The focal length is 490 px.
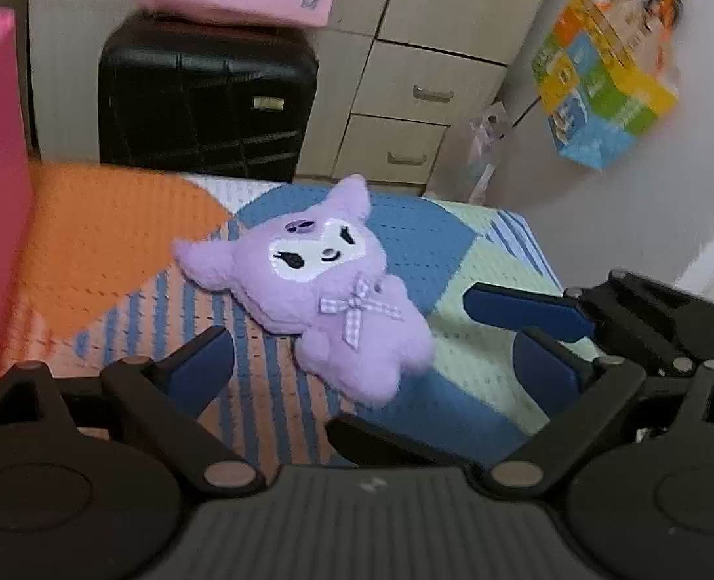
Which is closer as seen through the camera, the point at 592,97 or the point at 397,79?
the point at 592,97

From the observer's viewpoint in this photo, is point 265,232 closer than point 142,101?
Yes

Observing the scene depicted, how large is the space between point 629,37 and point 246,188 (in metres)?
0.642

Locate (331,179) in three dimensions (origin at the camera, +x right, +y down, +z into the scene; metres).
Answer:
(-0.063, -0.269, 1.173)

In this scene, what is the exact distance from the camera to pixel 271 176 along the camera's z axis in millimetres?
814

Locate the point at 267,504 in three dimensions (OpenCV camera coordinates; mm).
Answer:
(-11, 27, 56)

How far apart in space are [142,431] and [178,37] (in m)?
0.728

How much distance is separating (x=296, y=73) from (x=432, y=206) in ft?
1.558

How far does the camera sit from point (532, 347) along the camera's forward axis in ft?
0.421

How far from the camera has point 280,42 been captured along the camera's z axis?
698 millimetres

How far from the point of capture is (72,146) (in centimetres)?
91.1

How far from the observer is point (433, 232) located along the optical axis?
31.4 cm

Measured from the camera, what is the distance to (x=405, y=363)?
0.214 meters

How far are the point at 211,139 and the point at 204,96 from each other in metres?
0.078

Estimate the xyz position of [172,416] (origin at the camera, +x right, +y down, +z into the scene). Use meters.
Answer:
(-0.033, 0.024, 0.082)

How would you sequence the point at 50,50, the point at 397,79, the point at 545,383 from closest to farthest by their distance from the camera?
the point at 545,383 → the point at 50,50 → the point at 397,79

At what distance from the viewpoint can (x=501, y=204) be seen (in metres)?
1.089

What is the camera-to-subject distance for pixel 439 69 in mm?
983

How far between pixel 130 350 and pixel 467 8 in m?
0.956

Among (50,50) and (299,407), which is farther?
(50,50)

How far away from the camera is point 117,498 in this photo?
5.5cm

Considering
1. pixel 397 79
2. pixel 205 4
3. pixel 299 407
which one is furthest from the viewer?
pixel 397 79

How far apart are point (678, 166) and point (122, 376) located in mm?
762
